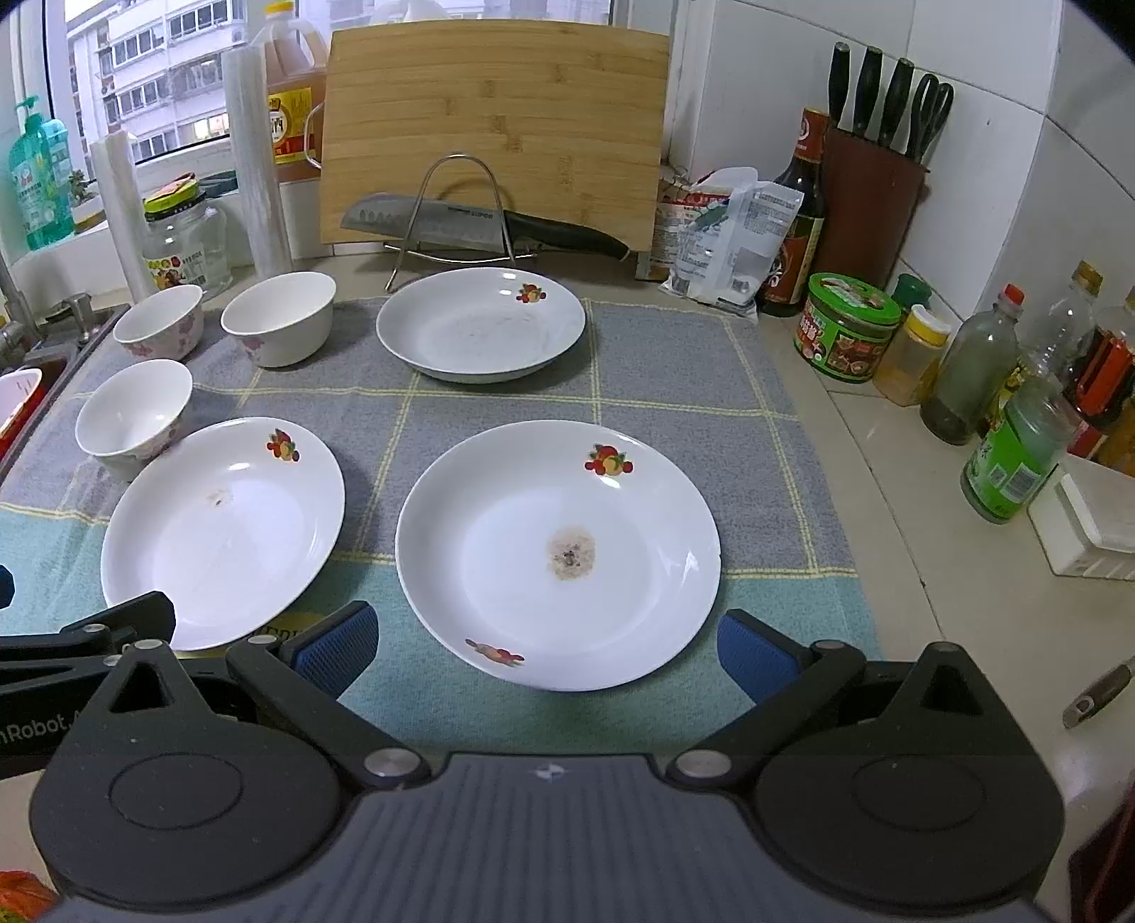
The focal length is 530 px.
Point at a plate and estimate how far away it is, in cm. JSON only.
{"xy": [557, 552], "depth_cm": 31.3}
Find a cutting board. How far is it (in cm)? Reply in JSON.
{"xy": [557, 104], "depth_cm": 42.8}
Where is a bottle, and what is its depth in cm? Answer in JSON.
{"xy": [782, 296], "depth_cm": 52.2}
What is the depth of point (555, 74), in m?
0.411
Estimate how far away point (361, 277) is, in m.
0.548
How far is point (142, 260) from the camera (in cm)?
48.3
